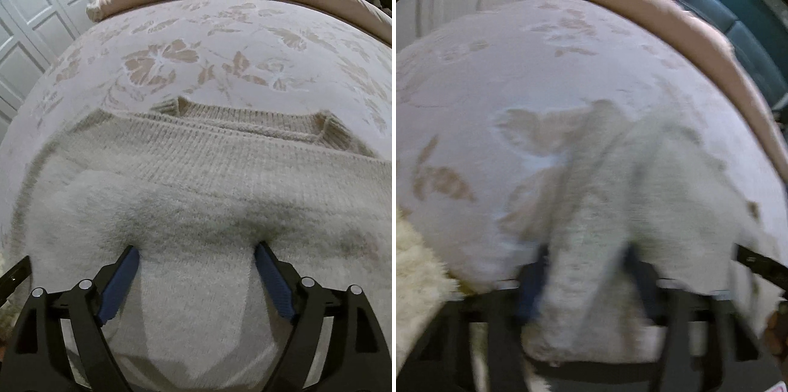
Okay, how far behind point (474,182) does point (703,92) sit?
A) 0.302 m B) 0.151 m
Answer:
A
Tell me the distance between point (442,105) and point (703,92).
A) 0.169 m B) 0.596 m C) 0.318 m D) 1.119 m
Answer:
B
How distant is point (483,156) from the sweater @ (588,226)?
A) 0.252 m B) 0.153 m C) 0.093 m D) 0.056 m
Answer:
C
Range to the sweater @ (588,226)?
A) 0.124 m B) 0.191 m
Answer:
A
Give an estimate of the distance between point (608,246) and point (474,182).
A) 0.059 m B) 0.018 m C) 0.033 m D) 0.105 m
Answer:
D
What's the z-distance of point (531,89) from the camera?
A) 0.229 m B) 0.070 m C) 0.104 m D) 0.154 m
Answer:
D
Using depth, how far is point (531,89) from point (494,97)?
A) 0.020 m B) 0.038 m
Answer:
B
